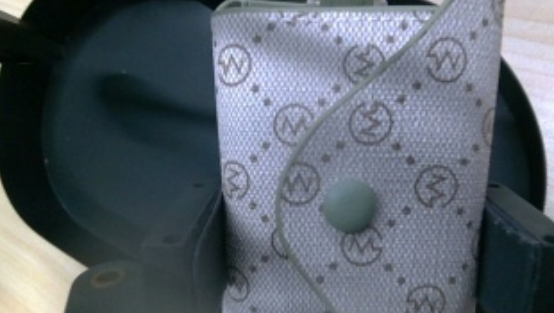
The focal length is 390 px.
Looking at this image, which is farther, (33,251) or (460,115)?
(33,251)

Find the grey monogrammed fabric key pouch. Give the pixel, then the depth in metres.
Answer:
(358,204), 0.072 metres

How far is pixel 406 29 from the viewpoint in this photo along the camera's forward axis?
6.8 centimetres

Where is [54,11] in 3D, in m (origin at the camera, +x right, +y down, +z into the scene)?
(-0.131, -0.086, 0.245)

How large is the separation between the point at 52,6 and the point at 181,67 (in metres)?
0.09

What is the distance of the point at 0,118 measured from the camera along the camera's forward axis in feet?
0.82

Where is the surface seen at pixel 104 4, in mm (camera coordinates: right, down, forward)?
(-103, -91, 247)

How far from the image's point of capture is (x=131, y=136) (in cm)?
23.2

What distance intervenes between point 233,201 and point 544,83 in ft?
0.41

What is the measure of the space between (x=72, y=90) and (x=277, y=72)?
230mm

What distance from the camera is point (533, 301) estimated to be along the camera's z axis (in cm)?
6.3

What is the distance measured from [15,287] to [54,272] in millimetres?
43

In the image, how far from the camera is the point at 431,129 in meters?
0.07

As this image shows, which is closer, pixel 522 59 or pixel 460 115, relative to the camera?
pixel 460 115

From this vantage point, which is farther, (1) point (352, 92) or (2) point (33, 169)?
(2) point (33, 169)

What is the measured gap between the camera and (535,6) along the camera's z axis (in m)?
0.14

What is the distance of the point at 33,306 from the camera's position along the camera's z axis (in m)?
0.26

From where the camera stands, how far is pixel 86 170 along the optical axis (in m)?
0.25
